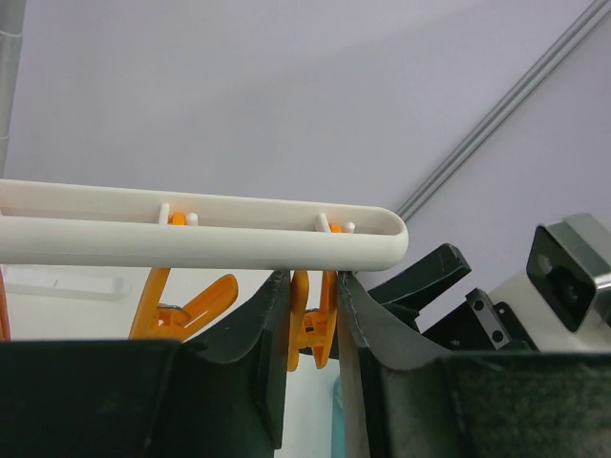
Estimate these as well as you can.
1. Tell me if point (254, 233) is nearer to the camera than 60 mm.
no
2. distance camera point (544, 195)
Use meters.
0.754 m
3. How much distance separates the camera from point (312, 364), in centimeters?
72.5 cm
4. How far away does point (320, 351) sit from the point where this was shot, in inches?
6.2 in
